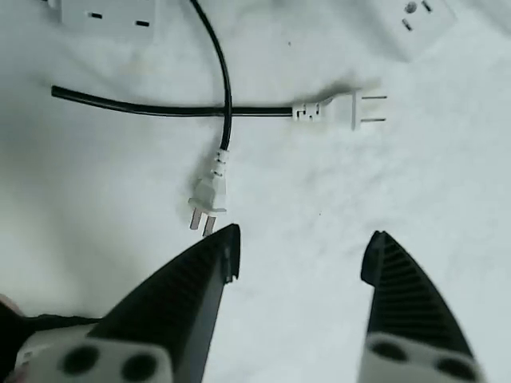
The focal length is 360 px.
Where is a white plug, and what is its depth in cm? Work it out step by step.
Position in the image: (355, 108)
Opposite edges: (293, 110), (383, 110)
Size in pixels = 383 - 293 = 90 px
Real size ≈ 5.5 cm
Distance = focal length · real size / size in pixels = 360 · 5.5 / 90 = 22.0 cm
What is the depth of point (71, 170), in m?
0.22
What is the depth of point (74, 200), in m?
0.22
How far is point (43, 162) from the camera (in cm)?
21.4
